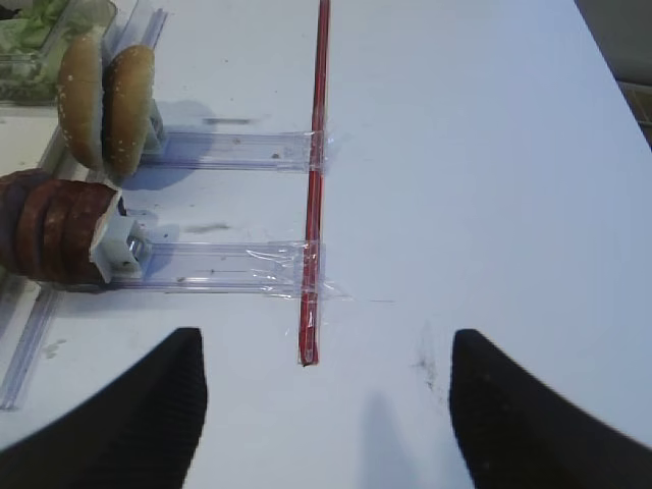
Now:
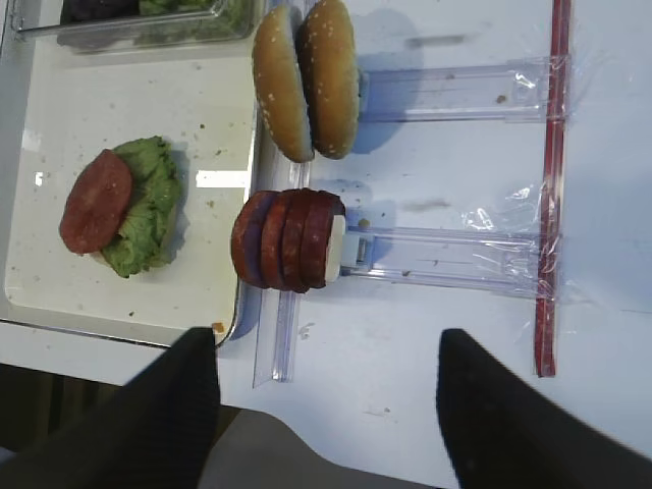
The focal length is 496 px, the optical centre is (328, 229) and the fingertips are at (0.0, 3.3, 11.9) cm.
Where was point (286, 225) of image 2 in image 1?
[57, 195]
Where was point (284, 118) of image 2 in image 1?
[78, 95]
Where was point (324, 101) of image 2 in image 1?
[120, 96]
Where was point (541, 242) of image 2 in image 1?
[305, 252]
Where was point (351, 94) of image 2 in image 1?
[146, 93]
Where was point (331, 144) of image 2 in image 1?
[121, 139]
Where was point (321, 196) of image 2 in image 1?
[101, 186]
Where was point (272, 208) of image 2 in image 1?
[47, 182]
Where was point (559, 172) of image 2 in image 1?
[319, 204]
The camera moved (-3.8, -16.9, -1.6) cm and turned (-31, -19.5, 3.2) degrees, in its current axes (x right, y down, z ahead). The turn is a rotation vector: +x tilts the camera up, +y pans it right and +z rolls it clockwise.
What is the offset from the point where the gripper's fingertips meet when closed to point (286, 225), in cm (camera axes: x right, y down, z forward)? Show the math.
Same point in image 1: (57, 195)
Lens distortion: small
Without the rotation = (57, 195) rotated by (31, 19.5, -3.2) degrees = (212, -80)
Parallax in y = -80 − 225 = -305 px
Pixels from centre = -80 − 229 = -309 px
Depth = (focal length × move down − pixels from centre × move ahead) / parallax = (496 × (-16.9) − (-309) × (-1.6)) / (-305) = (-8382.4 − 494.4) / (-305) = -8876.8 / (-305) = 29.1 cm
Right of the camera = (x − centre x) × depth / focal length = (286 − 328) × 29.1 / 496 = -2.5 cm
Down from the camera = (y − centre y) × depth / focal length = (225 − 229) × 29.1 / 496 = -0.2 cm
From the fingertips = (right, down, depth) − fingertips = (-2.5, -0.2, 29.1) − (0.0, 3.3, 11.9) = (-2.5, -3.5, 17.2) cm
Is that point where the fingertips would close? no
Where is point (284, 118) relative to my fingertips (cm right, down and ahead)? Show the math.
Same point in image 1: (78, 95)
Lens distortion: small
Without the rotation = (78, 95) rotated by (31, 19.5, -3.2) degrees = (203, -224)
Parallax in y = -224 − 118 = -342 px
Pixels from centre = -224 − 229 = -453 px
Depth = (focal length × move down − pixels from centre × move ahead) / parallax = (496 × (-16.9) − (-453) × (-1.6)) / (-342) = (-8382.4 − 724.8) / (-342) = -9107.2 / (-342) = 26.6 cm
Right of the camera = (x − centre x) × depth / focal length = (284 − 328) × 26.6 / 496 = -2.4 cm
Down from the camera = (y − centre y) × depth / focal length = (118 − 229) × 26.6 / 496 = -6.0 cm
From the fingertips = (right, down, depth) − fingertips = (-2.4, -6.0, 26.6) − (0.0, 3.3, 11.9) = (-2.4, -9.3, 14.7) cm
Is that point where the fingertips would close? no
